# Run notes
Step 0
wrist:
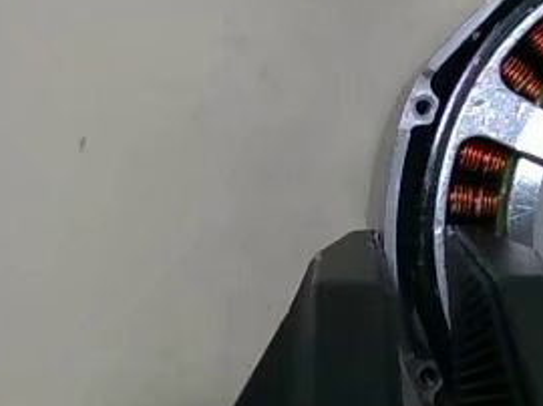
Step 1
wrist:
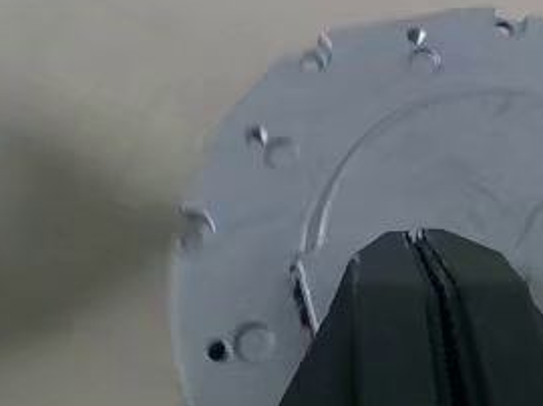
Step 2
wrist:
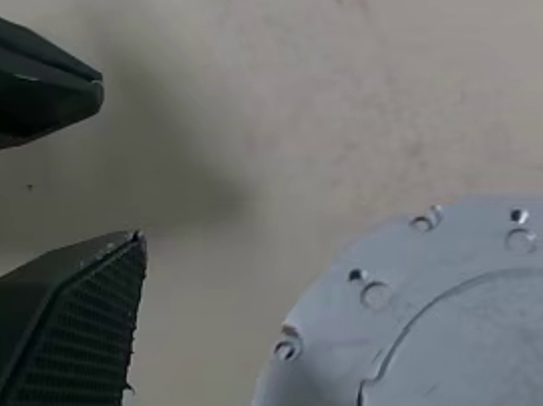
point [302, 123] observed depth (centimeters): 22.1
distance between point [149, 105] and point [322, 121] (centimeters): 5.0
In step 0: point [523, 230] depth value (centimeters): 10.8
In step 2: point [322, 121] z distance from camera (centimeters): 22.1
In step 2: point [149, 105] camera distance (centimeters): 22.9
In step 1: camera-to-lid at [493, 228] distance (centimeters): 10.3
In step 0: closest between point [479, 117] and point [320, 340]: point [320, 340]
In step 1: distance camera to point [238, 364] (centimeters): 9.9
